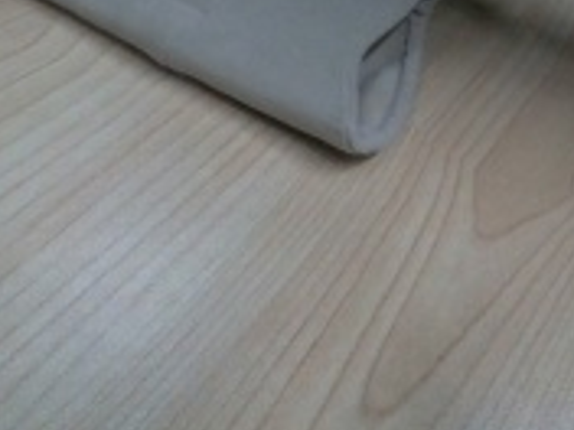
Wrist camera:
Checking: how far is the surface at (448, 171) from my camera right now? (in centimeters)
Around 18.7cm
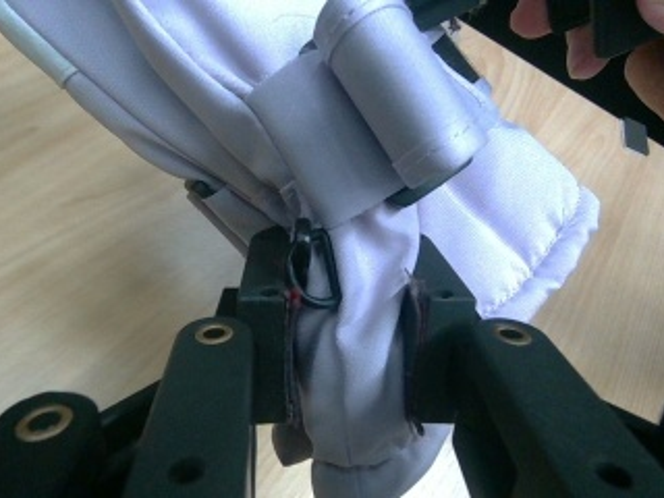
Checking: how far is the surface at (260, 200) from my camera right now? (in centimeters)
Around 10.3cm
